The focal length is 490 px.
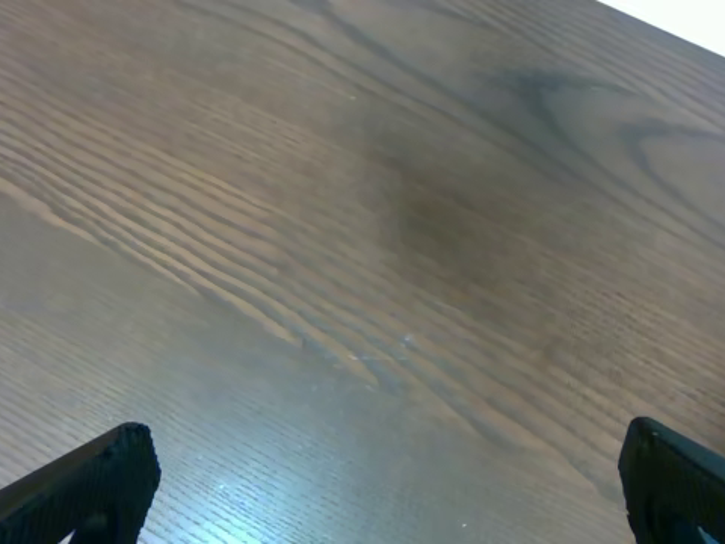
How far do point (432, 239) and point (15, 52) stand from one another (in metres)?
0.349

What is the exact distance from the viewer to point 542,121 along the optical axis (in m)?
0.370

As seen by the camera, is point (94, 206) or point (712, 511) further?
point (94, 206)

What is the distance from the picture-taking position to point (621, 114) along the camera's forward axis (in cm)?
37.1

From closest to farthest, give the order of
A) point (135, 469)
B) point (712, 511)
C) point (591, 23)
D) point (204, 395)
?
point (712, 511) < point (135, 469) < point (204, 395) < point (591, 23)

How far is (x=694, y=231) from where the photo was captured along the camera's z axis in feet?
1.157

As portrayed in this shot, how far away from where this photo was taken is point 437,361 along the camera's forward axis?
1.098 feet

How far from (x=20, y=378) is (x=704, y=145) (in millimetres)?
521

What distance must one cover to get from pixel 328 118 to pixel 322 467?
24.8cm

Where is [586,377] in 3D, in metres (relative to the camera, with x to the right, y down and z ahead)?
(0.155, 0.072, 0.333)

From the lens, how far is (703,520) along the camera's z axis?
0.070 meters

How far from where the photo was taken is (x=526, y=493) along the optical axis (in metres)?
0.318

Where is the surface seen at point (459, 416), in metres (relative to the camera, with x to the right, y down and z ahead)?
(0.066, 0.097, 0.328)

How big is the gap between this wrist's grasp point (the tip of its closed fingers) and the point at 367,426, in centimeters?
24.1

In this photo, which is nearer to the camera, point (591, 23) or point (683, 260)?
point (683, 260)

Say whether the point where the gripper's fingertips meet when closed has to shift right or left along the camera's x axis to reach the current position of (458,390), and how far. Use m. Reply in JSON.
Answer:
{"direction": "right", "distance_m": 0.063}

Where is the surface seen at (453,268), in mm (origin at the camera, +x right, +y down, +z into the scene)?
(65, -3, 347)

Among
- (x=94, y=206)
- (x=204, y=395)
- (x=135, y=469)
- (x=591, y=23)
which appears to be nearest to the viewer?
(x=135, y=469)

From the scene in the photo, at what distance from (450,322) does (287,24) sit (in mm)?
263

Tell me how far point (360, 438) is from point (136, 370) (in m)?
0.157

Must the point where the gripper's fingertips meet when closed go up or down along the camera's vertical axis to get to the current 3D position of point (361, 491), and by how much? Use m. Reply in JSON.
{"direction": "down", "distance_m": 0.109}

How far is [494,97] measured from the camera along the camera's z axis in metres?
0.374

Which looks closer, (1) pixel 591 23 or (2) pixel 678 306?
(2) pixel 678 306

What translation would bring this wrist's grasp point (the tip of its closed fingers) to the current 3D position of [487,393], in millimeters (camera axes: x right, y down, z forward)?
(83, 49, 235)

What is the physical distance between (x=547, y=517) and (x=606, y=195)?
0.230 m

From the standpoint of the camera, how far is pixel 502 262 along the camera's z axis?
34.8 centimetres

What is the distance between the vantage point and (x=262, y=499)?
1.042ft
